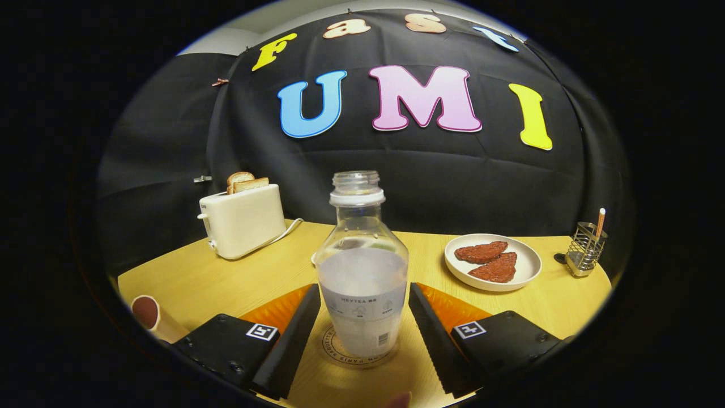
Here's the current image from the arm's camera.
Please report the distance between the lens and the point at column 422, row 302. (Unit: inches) 4.3 in
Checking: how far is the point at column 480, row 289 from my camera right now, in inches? 9.1 in
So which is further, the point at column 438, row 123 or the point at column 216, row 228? the point at column 438, row 123
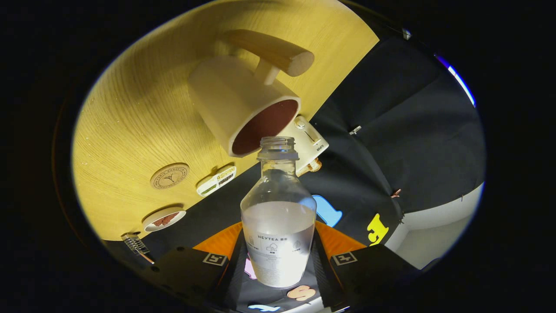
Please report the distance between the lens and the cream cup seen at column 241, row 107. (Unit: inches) 2.8 in
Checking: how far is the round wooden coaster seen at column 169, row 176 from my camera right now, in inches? 7.9 in
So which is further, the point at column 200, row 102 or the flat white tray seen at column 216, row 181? the flat white tray seen at column 216, row 181
